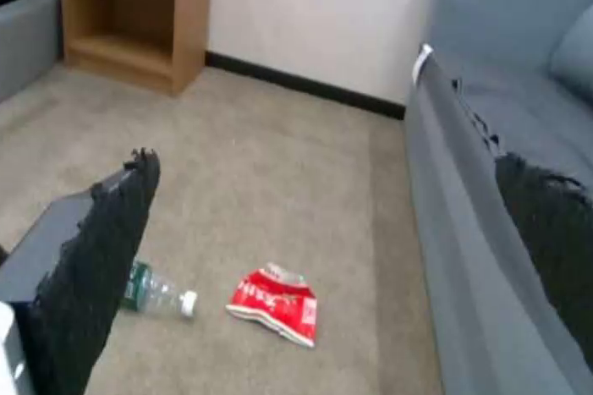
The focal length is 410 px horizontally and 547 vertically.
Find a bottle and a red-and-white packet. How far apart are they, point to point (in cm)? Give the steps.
Bottle: at (152, 295), depth ≈ 73.4 cm
Red-and-white packet: at (274, 297), depth ≈ 78.7 cm
Offset across the image ≈ 21.5 cm
Depth offset = 78.7 − 73.4 = 5.3 cm
Distance = √(offset across the image² + depth offset²) = √(21.5² + 5.3²) = 22.1 cm
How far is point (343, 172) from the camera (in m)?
1.269
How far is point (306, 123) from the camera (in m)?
1.473
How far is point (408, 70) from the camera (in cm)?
159.8
